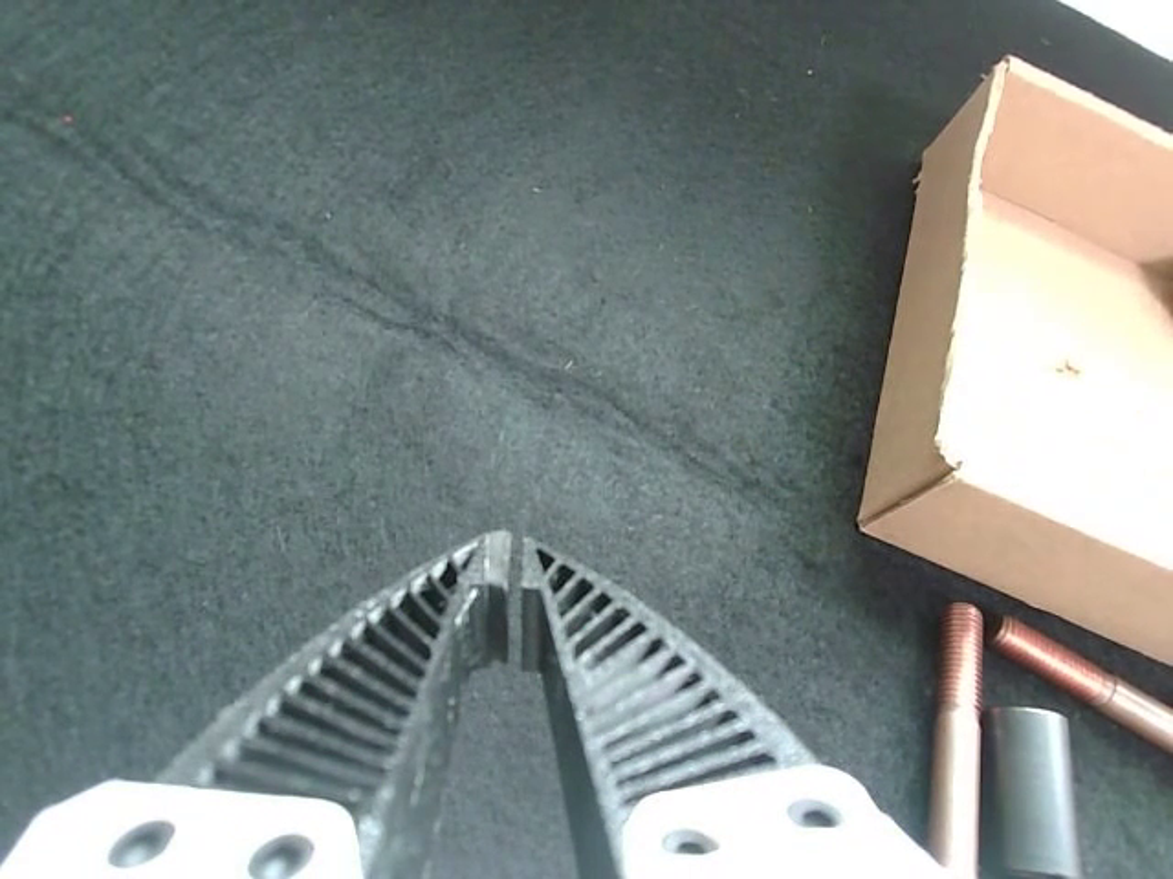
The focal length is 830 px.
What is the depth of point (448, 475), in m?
0.218
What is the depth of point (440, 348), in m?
0.237
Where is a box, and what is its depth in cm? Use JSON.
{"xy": [953, 367], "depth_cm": 22.2}
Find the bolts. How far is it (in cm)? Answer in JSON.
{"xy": [957, 735], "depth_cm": 20.8}
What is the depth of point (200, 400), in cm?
21.5
